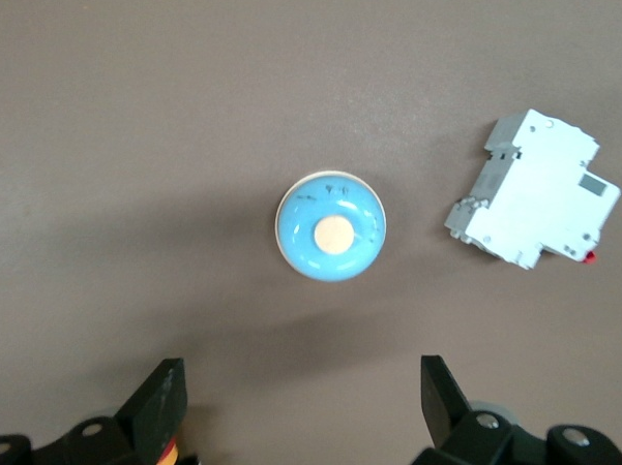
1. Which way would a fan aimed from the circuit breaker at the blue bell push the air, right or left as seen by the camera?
left
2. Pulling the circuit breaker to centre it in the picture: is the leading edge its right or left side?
left
